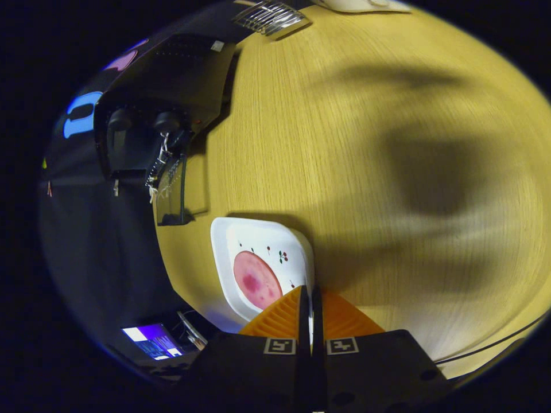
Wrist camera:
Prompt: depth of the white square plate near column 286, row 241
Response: 160 millimeters

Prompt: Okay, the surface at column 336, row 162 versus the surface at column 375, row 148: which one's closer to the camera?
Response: The surface at column 375, row 148

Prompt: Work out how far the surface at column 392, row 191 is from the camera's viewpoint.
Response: 106 millimeters

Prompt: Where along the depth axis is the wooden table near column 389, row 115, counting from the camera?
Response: 100 millimeters

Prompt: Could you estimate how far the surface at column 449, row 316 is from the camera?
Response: 72 millimeters

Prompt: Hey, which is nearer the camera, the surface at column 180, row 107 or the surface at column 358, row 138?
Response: The surface at column 358, row 138

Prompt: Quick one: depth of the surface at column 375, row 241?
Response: 118 millimeters

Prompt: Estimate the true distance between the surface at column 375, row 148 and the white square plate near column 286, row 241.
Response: 112 millimeters

